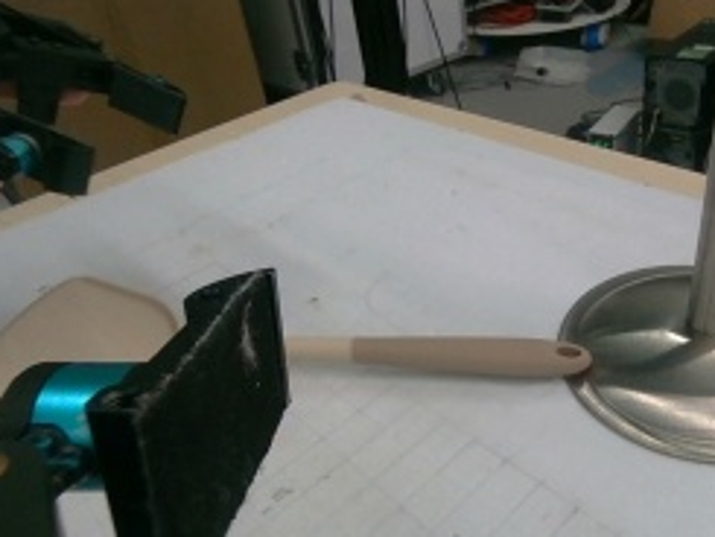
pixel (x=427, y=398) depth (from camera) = 12.7 in
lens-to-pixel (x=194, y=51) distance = 78.7 in
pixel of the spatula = (x=427, y=357)
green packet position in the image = not in the image
